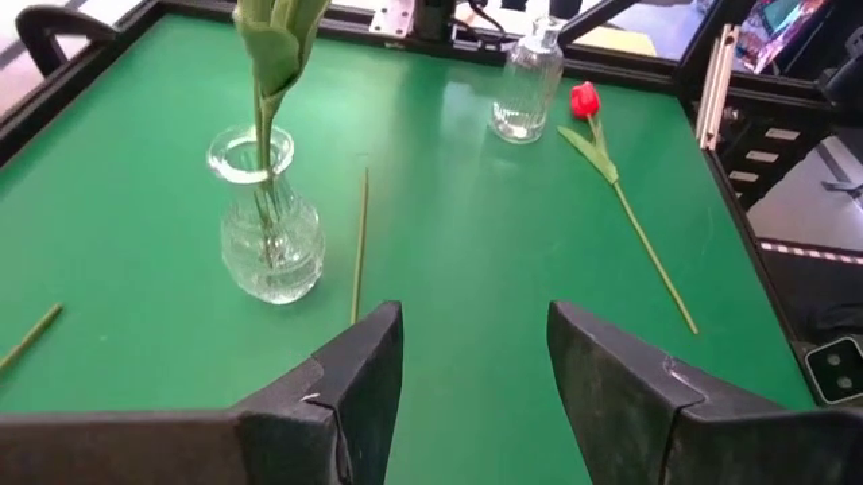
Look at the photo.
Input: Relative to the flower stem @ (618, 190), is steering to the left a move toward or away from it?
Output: away from
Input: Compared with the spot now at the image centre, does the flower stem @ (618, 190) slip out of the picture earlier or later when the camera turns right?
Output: later
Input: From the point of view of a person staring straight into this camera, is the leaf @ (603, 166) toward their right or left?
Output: left
